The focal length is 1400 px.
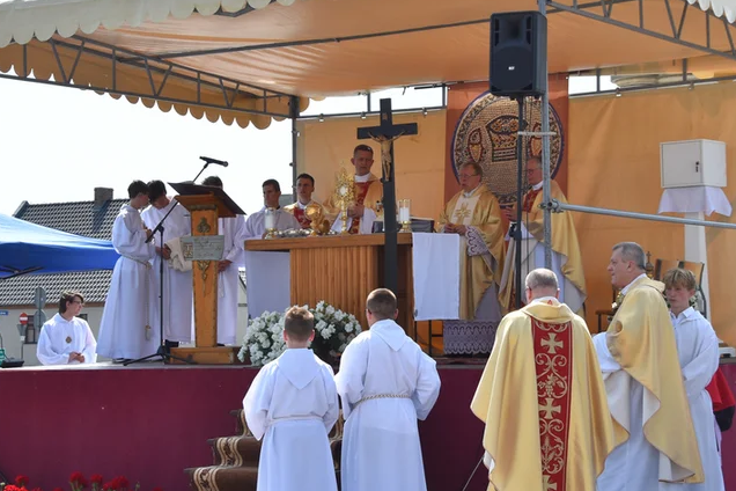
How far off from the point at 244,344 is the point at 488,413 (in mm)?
3490

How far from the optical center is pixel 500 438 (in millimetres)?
7855

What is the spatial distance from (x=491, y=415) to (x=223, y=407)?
12.2 ft

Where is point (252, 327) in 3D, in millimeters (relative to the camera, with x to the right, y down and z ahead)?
(-905, 641, 10982)

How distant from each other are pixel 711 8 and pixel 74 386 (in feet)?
19.6

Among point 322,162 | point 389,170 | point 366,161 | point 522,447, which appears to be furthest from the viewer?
point 322,162

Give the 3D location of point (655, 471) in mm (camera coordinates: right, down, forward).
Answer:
(1816, 1428, 8836)

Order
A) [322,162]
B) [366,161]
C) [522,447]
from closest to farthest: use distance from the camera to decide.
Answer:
[522,447] → [366,161] → [322,162]

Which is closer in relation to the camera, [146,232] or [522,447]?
[522,447]

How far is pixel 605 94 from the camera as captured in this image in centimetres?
1379

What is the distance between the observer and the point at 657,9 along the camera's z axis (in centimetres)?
1198

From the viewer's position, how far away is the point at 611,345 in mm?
8695

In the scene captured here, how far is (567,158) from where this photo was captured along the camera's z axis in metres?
14.0

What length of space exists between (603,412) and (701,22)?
5514 mm

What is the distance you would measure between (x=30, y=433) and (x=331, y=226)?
314 centimetres

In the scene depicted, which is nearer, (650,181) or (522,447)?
(522,447)

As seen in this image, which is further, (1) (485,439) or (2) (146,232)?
(2) (146,232)

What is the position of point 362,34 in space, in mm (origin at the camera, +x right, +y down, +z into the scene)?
(-48, -1929, 12741)

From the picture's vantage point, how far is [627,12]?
12149 millimetres

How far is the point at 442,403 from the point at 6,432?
405 centimetres

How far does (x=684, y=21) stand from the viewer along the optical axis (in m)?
12.4

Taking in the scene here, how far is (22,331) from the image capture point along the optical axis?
51.9 meters

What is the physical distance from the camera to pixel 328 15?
12.0 metres
